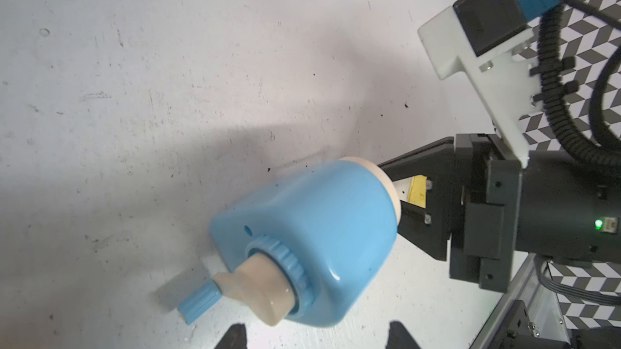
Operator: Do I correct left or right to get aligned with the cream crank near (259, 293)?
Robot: Left.
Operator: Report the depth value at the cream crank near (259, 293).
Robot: 0.097 metres.
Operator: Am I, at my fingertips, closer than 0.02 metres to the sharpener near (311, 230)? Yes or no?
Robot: No.
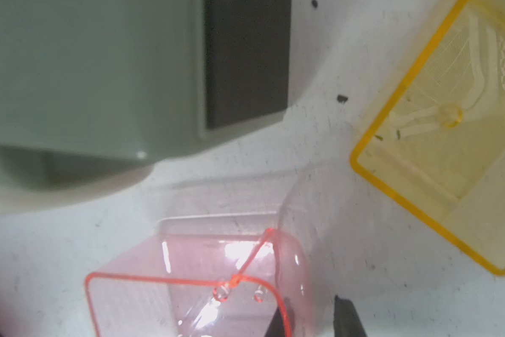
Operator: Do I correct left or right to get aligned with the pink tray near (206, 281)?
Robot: Left.
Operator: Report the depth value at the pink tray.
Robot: 0.108 metres.
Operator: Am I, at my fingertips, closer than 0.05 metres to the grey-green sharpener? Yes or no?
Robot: No.
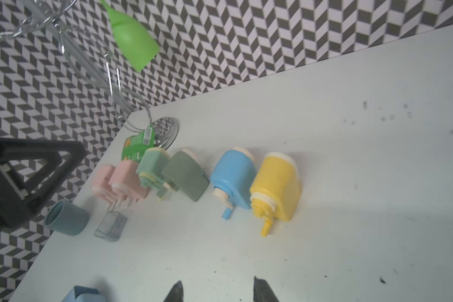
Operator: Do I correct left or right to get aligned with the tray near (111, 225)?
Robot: Left.
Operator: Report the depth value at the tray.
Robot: 0.446 metres.
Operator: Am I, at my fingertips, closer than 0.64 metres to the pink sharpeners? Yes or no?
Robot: Yes.
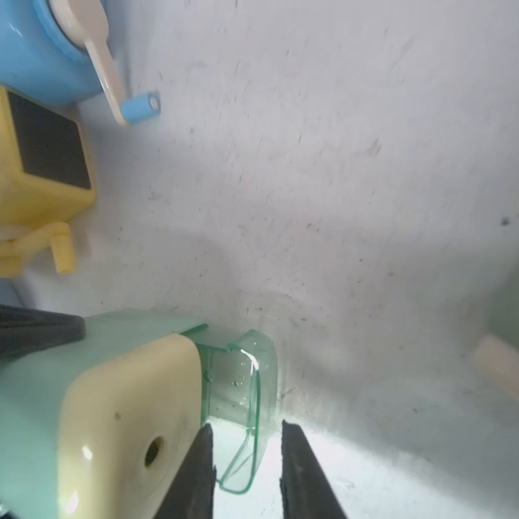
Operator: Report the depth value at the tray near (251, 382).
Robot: 0.136 metres.
